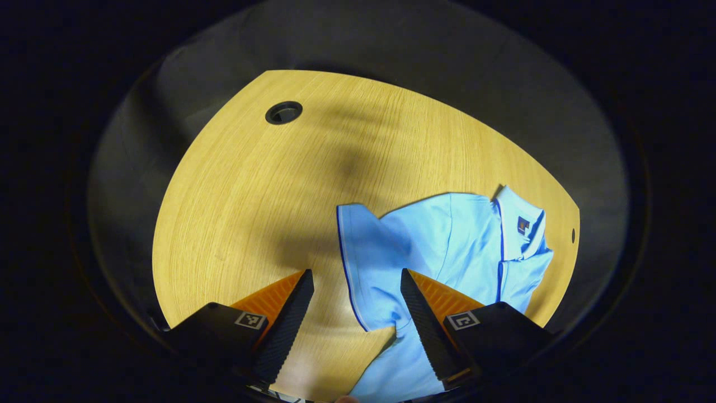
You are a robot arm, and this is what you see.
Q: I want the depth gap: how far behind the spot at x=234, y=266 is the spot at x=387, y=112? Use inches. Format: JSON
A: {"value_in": 3.1}
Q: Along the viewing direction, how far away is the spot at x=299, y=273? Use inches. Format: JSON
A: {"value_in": 5.4}
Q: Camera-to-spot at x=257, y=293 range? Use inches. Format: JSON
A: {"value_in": 3.7}
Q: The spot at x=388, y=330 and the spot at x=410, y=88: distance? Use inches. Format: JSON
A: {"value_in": 16.8}
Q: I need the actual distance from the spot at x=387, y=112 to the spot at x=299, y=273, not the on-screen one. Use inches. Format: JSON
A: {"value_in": 10.6}
